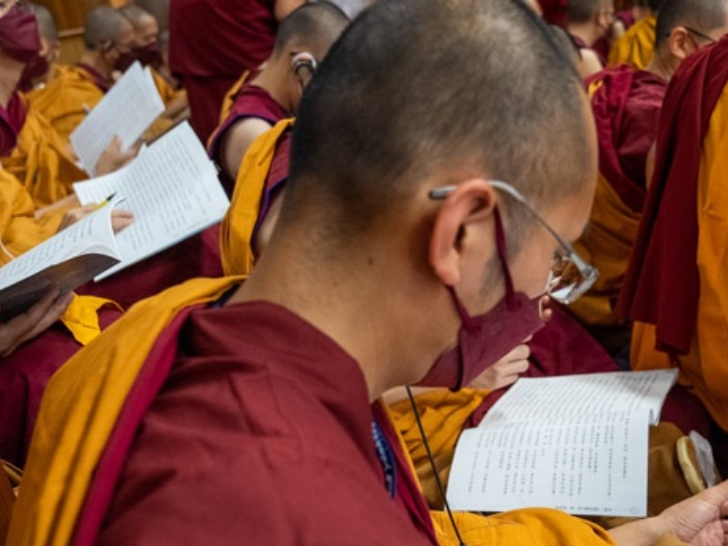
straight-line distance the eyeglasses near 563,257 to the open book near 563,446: 1.8 feet.
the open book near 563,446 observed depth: 5.0 feet.
